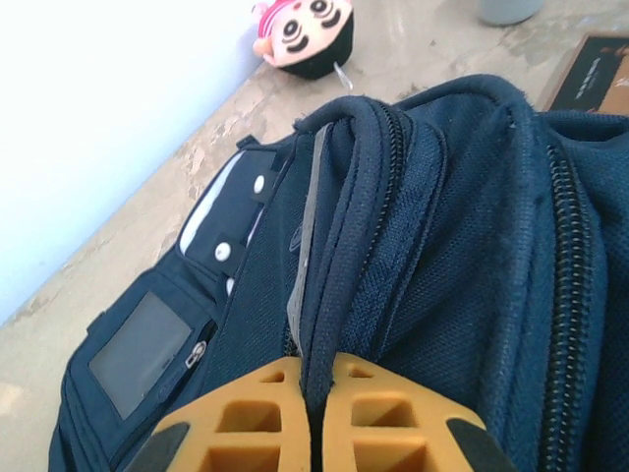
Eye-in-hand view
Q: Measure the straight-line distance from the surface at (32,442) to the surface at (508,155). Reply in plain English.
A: The distance from the surface at (32,442) to the surface at (508,155) is 0.461 meters.
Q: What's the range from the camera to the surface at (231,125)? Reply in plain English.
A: From where the picture was taken, the surface at (231,125) is about 0.547 meters away.
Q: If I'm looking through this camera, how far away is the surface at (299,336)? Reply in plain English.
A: Looking through the camera, the surface at (299,336) is about 0.081 meters away.
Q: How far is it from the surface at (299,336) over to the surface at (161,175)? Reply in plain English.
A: Between the surface at (299,336) and the surface at (161,175), the distance is 0.506 meters.
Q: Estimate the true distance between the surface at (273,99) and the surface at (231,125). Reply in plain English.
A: Taking depth into account, the surface at (273,99) and the surface at (231,125) are 0.071 meters apart.
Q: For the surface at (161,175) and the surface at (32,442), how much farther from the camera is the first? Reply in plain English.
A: Seen from the camera, the surface at (161,175) lies further off than the surface at (32,442) by about 0.174 meters.
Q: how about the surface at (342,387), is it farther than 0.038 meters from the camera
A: yes
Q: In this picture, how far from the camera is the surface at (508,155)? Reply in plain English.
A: In this image, the depth of the surface at (508,155) is roughly 0.101 meters.
